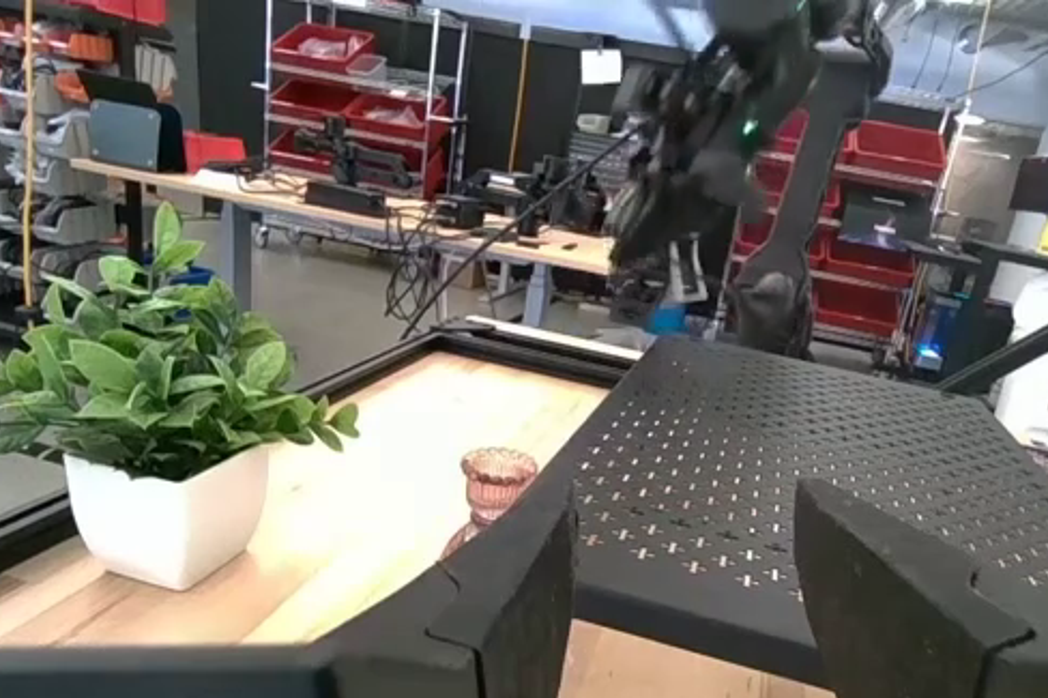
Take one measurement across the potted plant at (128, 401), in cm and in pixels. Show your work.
Actual span ≈ 13.6 cm
Endpoints: (48, 322), (255, 525)
Span in the image = √((255 - 48)² + (525 - 322)²) = 290 px
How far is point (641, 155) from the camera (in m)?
0.529
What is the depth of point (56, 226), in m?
2.380
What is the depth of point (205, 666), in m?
0.035
